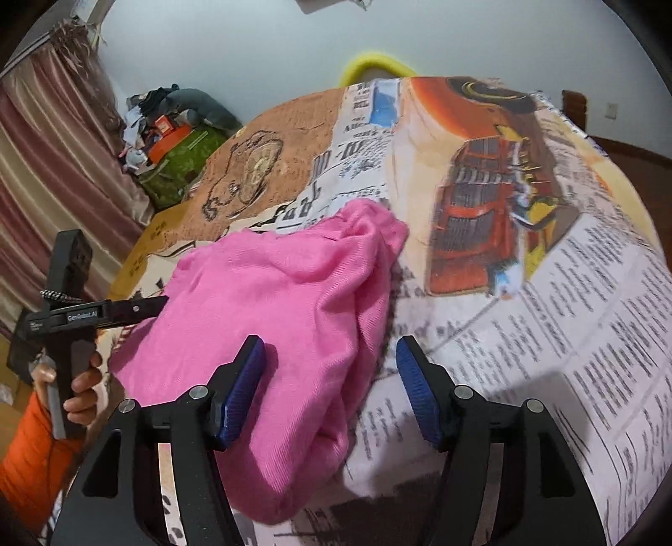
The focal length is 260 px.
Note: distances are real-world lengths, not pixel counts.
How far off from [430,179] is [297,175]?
0.23m

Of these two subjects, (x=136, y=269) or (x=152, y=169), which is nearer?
(x=136, y=269)

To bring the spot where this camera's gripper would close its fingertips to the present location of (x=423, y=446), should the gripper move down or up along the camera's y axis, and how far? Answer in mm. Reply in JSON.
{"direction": "down", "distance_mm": 30}

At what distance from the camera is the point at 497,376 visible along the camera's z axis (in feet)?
0.29

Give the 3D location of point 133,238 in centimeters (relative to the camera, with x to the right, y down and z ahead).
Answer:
(-126.9, -27.1, 133.7)

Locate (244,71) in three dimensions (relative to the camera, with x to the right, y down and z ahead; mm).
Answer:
(-449, -1129, 1015)

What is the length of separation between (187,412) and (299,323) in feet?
0.22

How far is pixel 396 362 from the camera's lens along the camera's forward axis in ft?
0.36

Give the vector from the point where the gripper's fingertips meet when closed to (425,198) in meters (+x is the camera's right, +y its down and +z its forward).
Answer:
(0.061, -0.088, 0.022)

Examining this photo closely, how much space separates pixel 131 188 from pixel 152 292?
154.5 centimetres

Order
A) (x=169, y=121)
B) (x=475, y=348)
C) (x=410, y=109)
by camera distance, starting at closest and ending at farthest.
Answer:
(x=475, y=348) → (x=410, y=109) → (x=169, y=121)

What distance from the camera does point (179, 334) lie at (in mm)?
157

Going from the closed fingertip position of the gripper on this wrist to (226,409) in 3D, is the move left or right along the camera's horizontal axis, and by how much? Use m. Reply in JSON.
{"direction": "left", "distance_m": 0.033}

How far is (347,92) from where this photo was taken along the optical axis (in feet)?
1.41

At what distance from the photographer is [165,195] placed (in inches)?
54.59

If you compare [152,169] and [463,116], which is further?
[152,169]

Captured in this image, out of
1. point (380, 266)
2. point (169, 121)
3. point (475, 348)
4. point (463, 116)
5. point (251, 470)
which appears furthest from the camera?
point (169, 121)

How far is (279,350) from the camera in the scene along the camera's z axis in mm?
114

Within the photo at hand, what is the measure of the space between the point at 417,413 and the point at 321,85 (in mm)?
1403

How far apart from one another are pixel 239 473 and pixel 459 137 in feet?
1.23

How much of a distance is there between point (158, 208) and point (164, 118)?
68.8 centimetres

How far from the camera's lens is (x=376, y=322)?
117 mm

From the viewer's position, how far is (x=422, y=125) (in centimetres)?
30.5

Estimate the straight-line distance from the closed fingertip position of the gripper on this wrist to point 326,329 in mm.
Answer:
25

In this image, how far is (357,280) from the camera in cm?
11.6

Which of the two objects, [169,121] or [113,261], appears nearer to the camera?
[169,121]

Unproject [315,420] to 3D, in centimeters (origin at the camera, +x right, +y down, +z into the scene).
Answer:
(-0.5, 5.3, 8.8)
